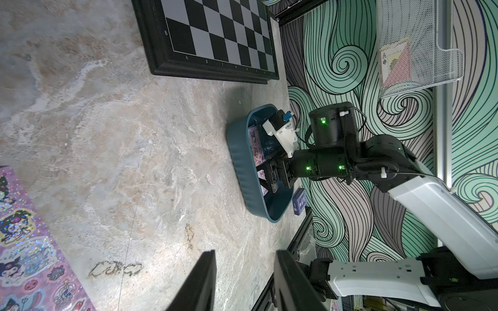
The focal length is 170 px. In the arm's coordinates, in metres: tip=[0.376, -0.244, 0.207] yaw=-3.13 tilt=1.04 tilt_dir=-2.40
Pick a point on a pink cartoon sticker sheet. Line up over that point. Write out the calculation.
Pink cartoon sticker sheet: pixel (40, 285)
Spot straight below the gripper: (121, 217)
Offset right in the image ≈ -0.061 m
Offset up in the image ≈ -0.050 m
Image right, in the arm's axes = (cos(yaw), sin(yaw)) = (cos(-3.13), sin(-3.13)) = (-1.000, -0.012)
Image up, in the arm's axes = (-sin(yaw), cos(yaw)) = (0.012, -1.000)
Move = offset right × image right + offset up × image up = -0.061 × (-1.000, -0.012) + (-0.050) × (0.012, -1.000) = (0.060, 0.051) m
Target = tip + move = (0.376, -0.244) + (0.060, 0.051) = (0.436, -0.193) m
Length of the move = √(0.060² + 0.051²) = 0.079 m
Already lined up (within 0.02 m)? 0.079 ≥ 0.02, so no
